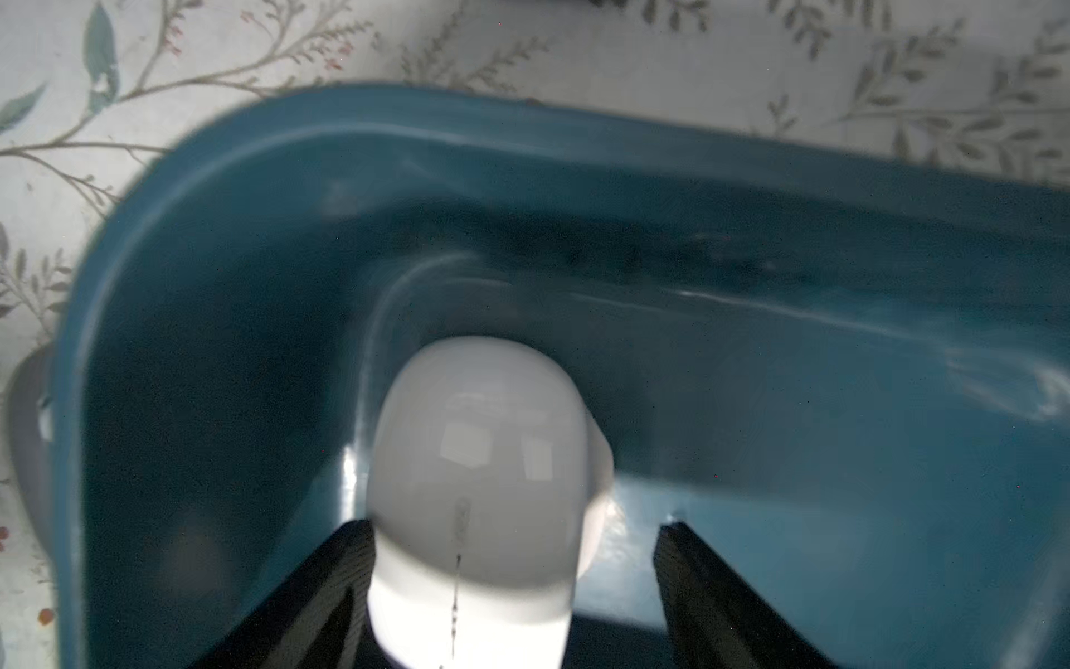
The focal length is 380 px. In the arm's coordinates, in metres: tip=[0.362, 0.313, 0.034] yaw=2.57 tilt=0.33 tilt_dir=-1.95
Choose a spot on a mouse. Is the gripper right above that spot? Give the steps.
Mouse: pixel (480, 458)
Going straight down, the gripper lands at: (522, 542)
Gap right in the picture ~ -0.010 m
Gap up in the picture ~ 0.023 m
Picture right, in the arm's axes = (cos(yaw), sin(yaw)) = (cos(2.57), sin(2.57)) = (-0.841, 0.541)
Picture up, in the arm's axes = (-sin(yaw), cos(yaw)) = (-0.541, -0.841)
Move = gap right * picture right + gap up * picture up = -0.010 * (-0.841, 0.541) + 0.023 * (-0.541, -0.841) = (-0.004, -0.025) m
New position = tip + move = (0.362, 0.313) + (-0.004, -0.025) = (0.358, 0.288) m
Length of the move = sqrt((-0.004)**2 + (-0.025)**2) = 0.025 m
Lined up (within 0.02 m)? 0.025 >= 0.02, so no
